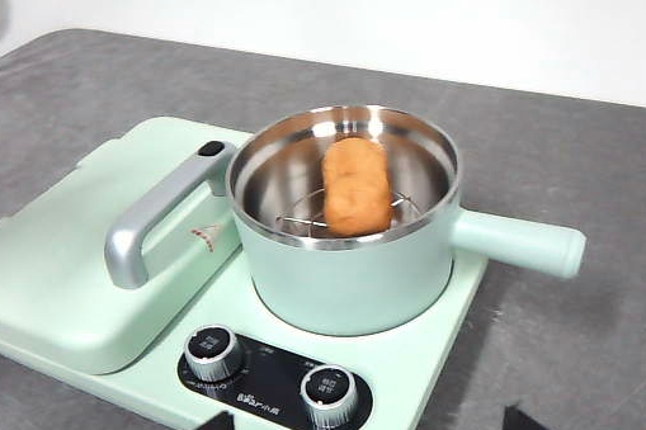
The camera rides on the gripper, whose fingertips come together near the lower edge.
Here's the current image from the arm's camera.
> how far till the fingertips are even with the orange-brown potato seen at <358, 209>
260 mm
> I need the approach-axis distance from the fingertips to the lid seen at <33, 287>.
263 mm
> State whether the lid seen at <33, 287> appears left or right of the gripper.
left
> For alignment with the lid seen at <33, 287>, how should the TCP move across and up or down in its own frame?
227 mm left; 67 mm down
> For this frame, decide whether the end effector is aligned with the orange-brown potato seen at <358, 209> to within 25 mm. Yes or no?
yes
